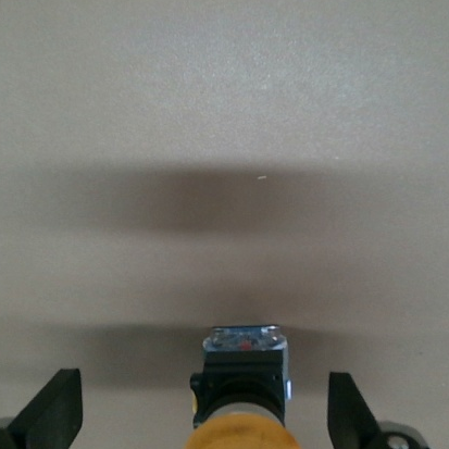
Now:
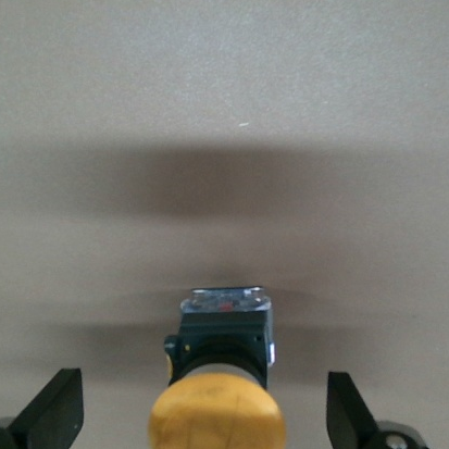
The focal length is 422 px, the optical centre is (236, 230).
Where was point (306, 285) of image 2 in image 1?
[318, 323]
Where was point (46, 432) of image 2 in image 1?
on the gripper
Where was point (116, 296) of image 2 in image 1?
[141, 332]
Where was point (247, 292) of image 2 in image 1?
[264, 331]
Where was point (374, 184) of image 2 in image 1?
[381, 230]
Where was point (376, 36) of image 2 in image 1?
[382, 97]
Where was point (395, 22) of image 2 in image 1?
[398, 85]
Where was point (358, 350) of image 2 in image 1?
[368, 384]
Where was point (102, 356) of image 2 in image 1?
[127, 388]
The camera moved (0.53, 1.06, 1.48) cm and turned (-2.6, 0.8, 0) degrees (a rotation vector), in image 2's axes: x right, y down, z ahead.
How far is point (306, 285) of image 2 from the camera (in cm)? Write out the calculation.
Same point in image 1: (318, 323)
Lens distortion: small
Corrected for the turn = (318, 323) rotated by (2.6, -0.8, 0) degrees = (311, 303)
Disparity in y = 303 - 285 = 18 px
Pixels from centre = 303 - 230 = 73 px
Depth = (focal length · move down - pixels from centre · move ahead) / disparity = (422 · 1.06 - 73 · 1.48) / 18 = (447.32 - 108.04) / 18 = 339.28 / 18 = 18.8 cm
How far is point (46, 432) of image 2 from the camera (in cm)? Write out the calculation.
Same point in image 1: it moves with the camera, so can't triangulate
Estimated depth ≈ 12.0 cm
